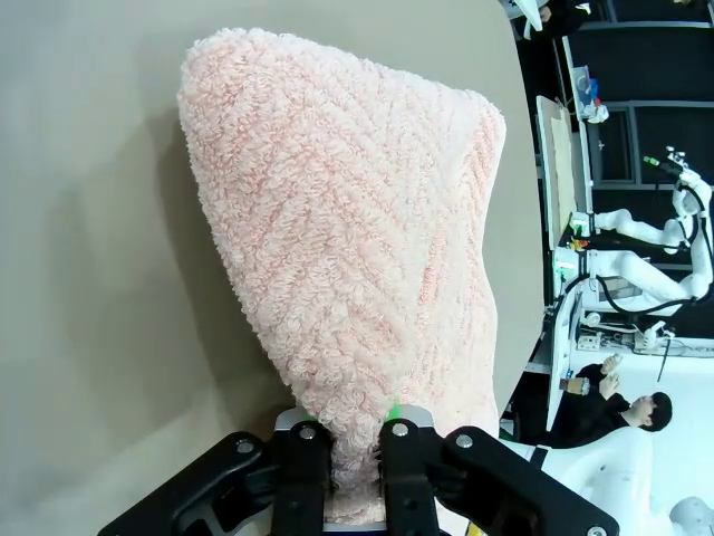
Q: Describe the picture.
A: A black gripper pinches a fluffy pink towel over a plain beige surface, with white robot arms and a person in black in the background, which appears sideways.
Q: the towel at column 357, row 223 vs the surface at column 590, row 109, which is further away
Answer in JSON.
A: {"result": "surface at column 590, row 109"}
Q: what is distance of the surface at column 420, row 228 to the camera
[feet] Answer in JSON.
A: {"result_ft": 0.5}
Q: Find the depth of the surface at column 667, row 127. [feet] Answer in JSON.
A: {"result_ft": 8.9}
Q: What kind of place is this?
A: A robotics lab or workshop
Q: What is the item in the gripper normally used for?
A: Drying or wiping things
